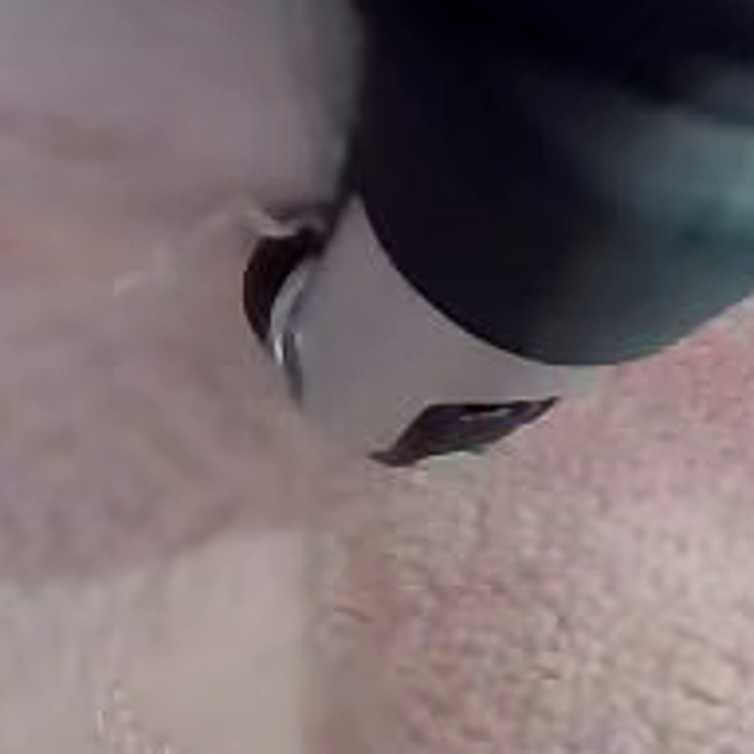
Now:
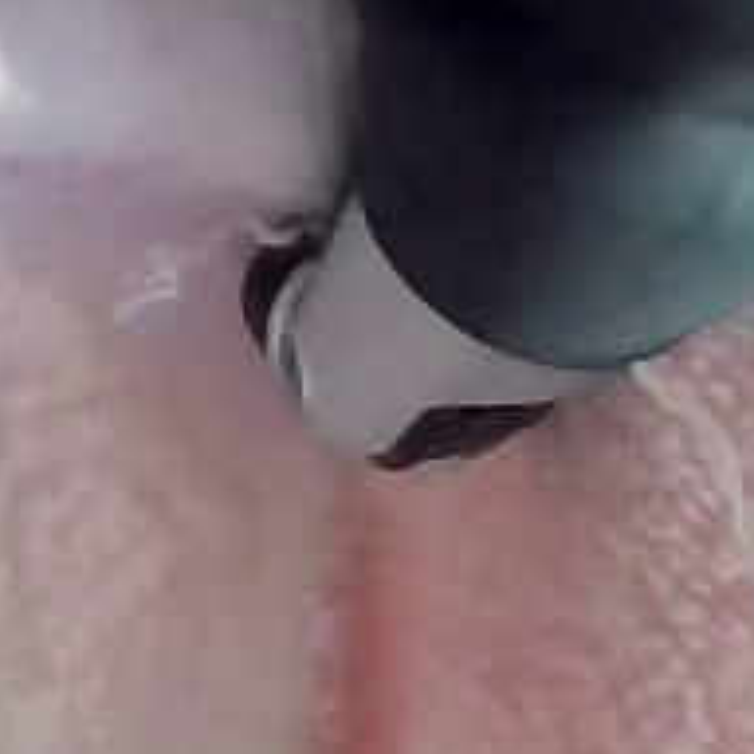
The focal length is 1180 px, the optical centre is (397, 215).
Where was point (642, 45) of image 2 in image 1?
on the gripper
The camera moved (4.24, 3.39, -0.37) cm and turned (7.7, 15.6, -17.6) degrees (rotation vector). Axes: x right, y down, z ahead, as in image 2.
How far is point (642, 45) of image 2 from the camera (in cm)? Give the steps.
In image 1: it moves with the camera, so can't triangulate
Estimated depth ~ 6.3 cm
